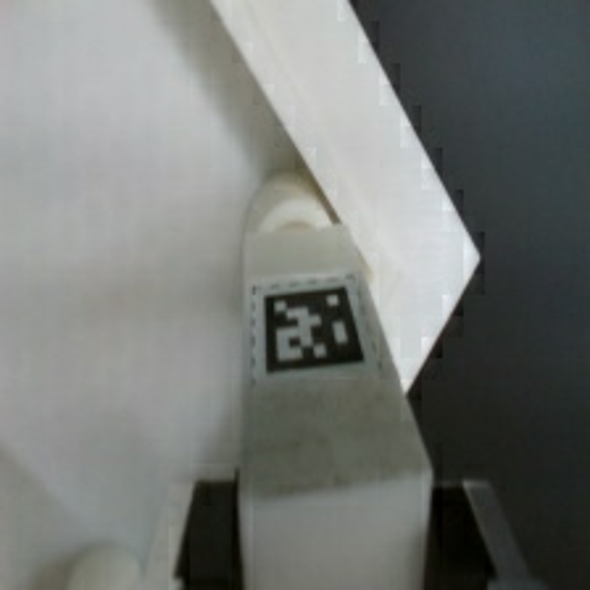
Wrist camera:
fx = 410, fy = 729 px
front-most of the spot at (549,125), the spot at (46,88): the spot at (46,88)
the spot at (304,196) distance to camera: 0.13 m
the spot at (96,212) depth: 0.14 m
the spot at (98,375) distance from lens: 0.16 m
